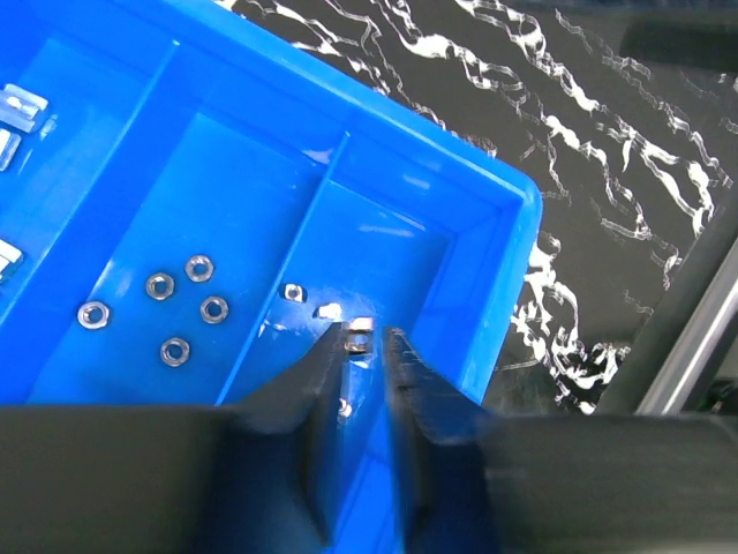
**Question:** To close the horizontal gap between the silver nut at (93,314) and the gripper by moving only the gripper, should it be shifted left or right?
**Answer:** Left

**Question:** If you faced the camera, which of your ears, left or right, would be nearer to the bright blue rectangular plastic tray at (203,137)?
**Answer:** Right

